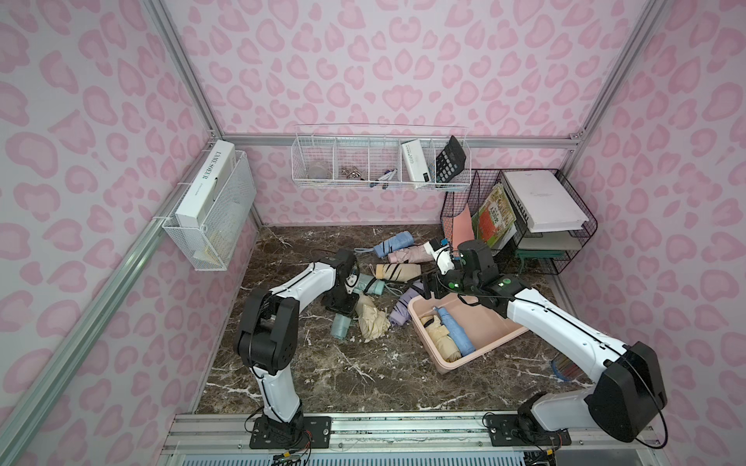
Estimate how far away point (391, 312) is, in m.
0.952
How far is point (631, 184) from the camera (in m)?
0.815
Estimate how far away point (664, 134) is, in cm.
71.8
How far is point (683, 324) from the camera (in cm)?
67.7
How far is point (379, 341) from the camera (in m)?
0.906
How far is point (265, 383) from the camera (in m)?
0.551
